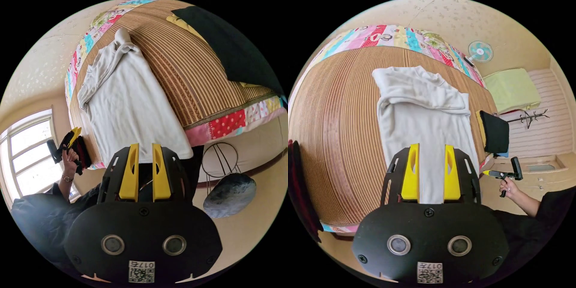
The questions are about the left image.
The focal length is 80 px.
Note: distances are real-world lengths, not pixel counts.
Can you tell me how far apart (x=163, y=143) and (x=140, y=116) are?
12.8 cm

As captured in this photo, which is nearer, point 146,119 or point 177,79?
point 177,79

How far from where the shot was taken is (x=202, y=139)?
0.22 meters

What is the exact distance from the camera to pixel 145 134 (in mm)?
308

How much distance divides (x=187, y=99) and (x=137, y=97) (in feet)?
0.57

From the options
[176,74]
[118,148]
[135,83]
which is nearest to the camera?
[176,74]

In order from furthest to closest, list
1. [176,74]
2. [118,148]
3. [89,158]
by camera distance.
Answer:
1. [89,158]
2. [118,148]
3. [176,74]

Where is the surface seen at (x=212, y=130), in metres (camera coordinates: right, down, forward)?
(0.200, -0.046, 0.191)

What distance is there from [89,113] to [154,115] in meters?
0.48

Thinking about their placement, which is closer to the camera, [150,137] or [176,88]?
[176,88]

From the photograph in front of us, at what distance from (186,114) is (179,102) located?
1.60 inches

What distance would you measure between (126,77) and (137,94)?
105 millimetres

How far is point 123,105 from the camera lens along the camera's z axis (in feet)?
1.07

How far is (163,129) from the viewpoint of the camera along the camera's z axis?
258 mm

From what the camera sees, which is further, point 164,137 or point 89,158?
point 89,158

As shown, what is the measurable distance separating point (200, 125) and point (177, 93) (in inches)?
4.50

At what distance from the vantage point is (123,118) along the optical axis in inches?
13.75

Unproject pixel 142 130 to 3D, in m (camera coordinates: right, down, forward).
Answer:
(-0.003, -0.060, 0.311)

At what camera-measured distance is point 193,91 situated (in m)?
0.18

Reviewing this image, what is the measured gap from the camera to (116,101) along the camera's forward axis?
1.111 ft

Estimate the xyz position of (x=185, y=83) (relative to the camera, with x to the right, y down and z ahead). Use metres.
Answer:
(0.121, -0.181, 0.177)

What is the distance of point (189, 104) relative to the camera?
0.20 m

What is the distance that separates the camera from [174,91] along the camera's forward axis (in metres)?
0.21
